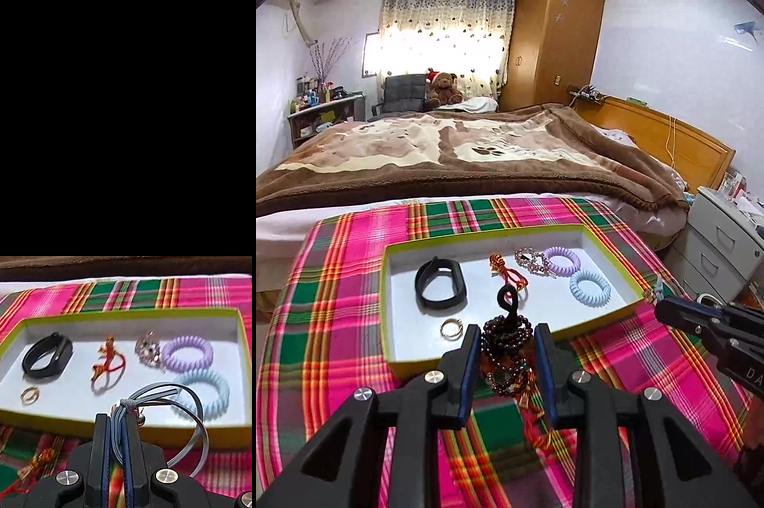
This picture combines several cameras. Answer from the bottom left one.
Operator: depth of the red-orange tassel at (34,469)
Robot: That's 0.223 m.
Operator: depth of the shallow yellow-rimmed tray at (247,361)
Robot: That's 0.230 m.
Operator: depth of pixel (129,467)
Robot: That's 0.088 m.
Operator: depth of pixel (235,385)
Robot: That's 0.246 m.
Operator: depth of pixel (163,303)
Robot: That's 0.366 m.
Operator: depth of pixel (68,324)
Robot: That's 0.341 m.
